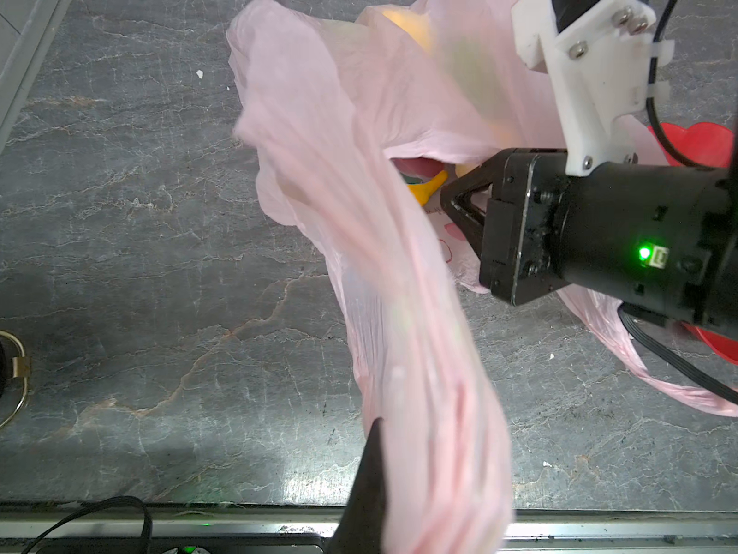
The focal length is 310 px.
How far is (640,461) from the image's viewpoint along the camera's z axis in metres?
0.288

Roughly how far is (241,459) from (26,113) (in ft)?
1.222

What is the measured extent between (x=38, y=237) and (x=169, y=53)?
217 millimetres

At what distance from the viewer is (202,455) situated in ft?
0.881

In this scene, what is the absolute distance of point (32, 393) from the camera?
27.2 cm

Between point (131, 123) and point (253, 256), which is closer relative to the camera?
point (253, 256)

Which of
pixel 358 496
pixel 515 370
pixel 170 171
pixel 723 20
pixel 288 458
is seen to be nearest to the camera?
pixel 358 496

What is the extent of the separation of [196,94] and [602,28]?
0.368m

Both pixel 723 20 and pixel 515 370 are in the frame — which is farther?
pixel 723 20

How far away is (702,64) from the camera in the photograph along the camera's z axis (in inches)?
16.41

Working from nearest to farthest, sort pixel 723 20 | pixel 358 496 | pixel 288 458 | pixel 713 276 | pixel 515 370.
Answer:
pixel 358 496 < pixel 713 276 < pixel 288 458 < pixel 515 370 < pixel 723 20

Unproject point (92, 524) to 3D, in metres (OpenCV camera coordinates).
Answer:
(-0.202, 0.170, 0.254)

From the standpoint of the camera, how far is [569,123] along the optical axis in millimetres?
127

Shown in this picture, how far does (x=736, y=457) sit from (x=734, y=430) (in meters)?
0.023

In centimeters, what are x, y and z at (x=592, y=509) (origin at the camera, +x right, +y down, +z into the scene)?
(20.6, 19.9, 27.7)

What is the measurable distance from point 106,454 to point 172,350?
0.267 feet

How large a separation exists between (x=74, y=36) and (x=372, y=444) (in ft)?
1.630

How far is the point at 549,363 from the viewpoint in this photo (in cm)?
30.3

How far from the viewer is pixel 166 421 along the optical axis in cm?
27.2

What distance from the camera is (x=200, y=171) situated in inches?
12.65

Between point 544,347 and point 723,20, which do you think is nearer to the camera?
point 544,347

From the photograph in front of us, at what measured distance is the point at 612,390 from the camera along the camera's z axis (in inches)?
11.85

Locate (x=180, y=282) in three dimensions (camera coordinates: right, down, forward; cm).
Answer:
(-17.0, 0.4, 29.7)
